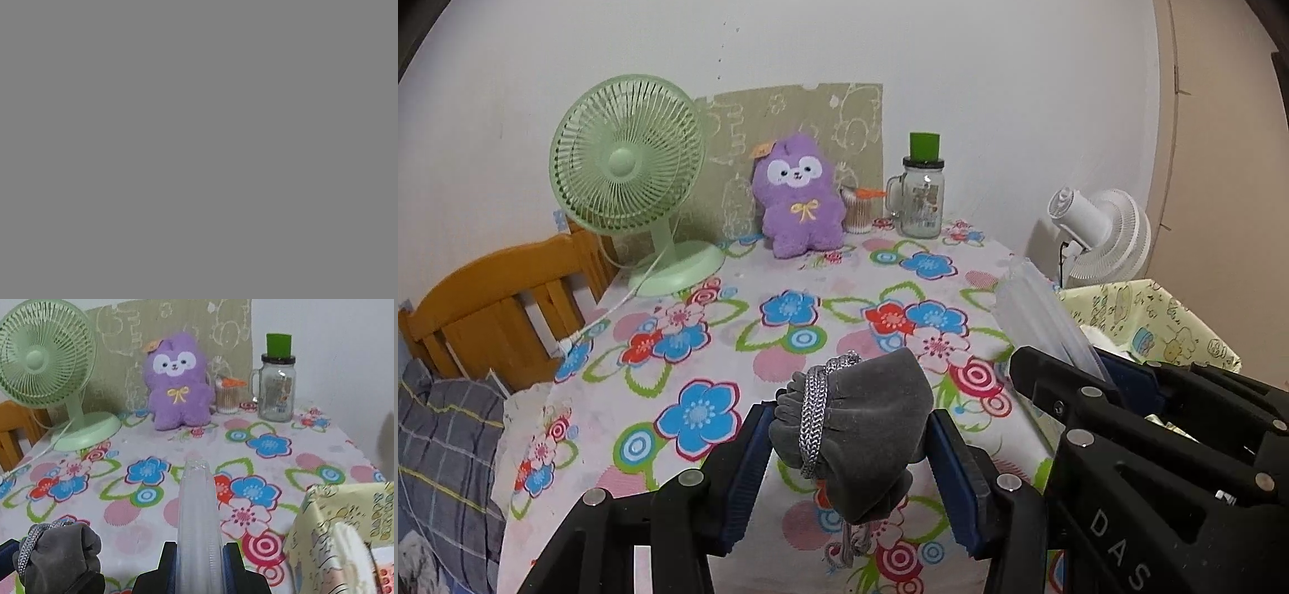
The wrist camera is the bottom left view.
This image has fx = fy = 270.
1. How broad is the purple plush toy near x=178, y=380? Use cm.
12.7 cm
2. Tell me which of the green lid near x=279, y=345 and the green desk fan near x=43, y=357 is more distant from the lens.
the green lid
